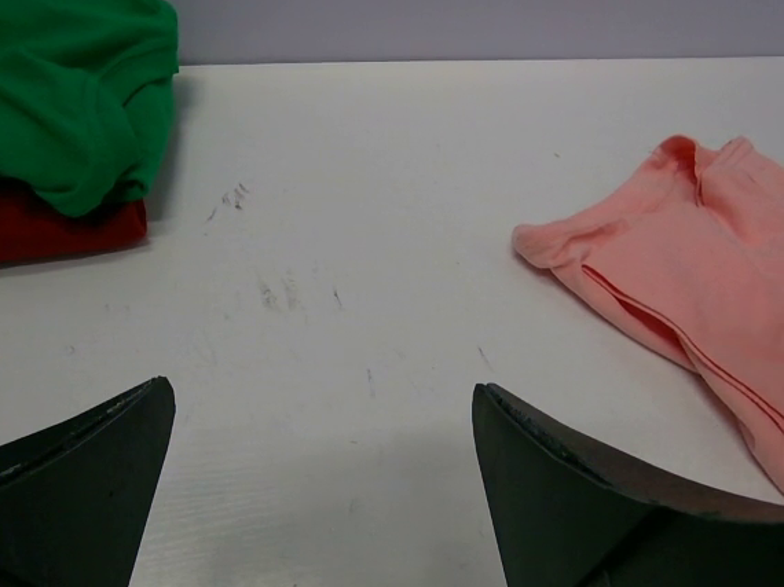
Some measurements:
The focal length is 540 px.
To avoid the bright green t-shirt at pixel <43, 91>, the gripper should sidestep right.
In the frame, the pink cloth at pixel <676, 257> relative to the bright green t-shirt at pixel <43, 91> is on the right.
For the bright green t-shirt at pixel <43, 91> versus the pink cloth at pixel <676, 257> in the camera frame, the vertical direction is up.
